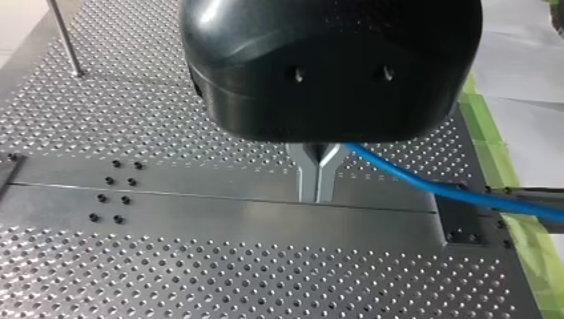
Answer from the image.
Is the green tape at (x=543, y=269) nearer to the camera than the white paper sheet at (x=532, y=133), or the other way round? The green tape.
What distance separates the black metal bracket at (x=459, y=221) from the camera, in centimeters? 53.9 cm.
